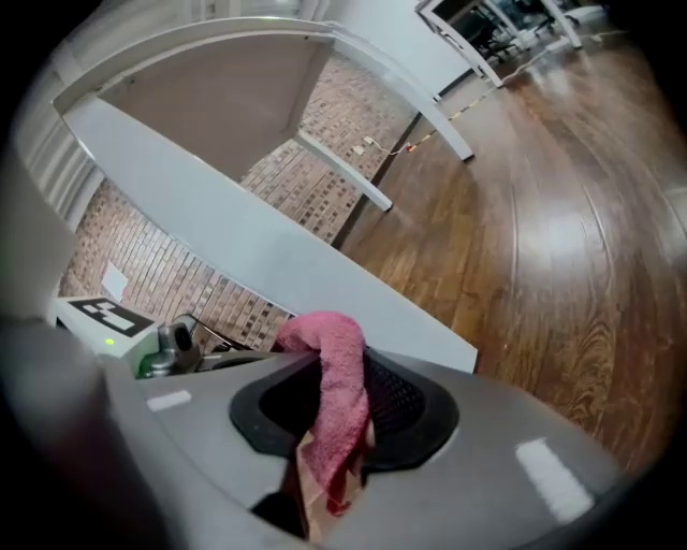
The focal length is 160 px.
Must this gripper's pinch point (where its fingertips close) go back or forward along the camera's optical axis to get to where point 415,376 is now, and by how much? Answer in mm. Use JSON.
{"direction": "back", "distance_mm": 42}

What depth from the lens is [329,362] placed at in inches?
3.59

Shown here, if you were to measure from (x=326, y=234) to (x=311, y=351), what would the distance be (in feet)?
4.213

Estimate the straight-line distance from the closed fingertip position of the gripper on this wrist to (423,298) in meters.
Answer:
0.333

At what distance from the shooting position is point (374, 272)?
2.179ft

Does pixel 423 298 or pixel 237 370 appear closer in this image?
pixel 237 370

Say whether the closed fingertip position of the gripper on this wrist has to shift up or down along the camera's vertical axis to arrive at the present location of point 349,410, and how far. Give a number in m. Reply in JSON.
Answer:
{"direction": "down", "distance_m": 0.034}

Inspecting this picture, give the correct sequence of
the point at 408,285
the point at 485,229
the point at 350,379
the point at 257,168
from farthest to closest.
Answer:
the point at 257,168 > the point at 408,285 > the point at 485,229 > the point at 350,379

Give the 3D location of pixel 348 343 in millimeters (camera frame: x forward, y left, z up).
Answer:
(96, -1, -46)

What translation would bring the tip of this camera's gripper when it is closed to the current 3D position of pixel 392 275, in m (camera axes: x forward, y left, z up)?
(0.435, -0.162, 0.034)

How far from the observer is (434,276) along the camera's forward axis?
0.382 meters

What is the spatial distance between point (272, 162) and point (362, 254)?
1.119 metres

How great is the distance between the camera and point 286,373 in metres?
0.068

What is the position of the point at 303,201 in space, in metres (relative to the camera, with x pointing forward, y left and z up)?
(1.254, 0.359, 0.566)

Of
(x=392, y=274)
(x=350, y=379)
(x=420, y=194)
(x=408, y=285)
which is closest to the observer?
(x=350, y=379)

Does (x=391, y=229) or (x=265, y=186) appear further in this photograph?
(x=265, y=186)

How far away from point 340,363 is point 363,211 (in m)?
1.510

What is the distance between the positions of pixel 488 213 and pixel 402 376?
45.3cm

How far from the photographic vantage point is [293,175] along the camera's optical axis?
1.226 metres

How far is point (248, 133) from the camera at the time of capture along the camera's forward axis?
0.442 metres

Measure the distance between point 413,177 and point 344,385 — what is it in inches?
42.69

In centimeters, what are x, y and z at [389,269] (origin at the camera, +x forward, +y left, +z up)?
(58.1, -15.5, 0.3)

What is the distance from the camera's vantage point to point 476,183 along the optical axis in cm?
39.8

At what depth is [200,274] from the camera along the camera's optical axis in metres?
0.917

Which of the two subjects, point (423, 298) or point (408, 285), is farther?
point (408, 285)

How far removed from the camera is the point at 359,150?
1.505m

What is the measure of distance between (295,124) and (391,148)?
1530 millimetres
